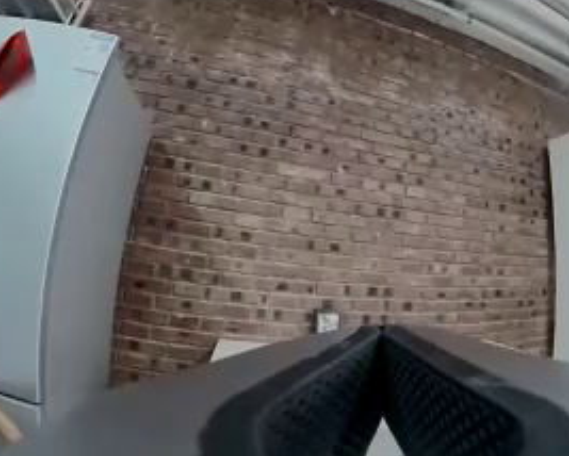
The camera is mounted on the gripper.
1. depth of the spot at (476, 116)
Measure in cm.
Approx. 149.1 cm.
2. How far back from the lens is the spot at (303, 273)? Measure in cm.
Approx. 132.6 cm.
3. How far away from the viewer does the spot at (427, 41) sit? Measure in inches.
Approx. 58.9 in.
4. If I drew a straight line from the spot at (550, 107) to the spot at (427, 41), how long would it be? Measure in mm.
Approx. 1044 mm.
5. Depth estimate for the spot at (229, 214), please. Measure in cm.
Approx. 131.0 cm.
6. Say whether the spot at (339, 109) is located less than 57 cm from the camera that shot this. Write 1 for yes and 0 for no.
0
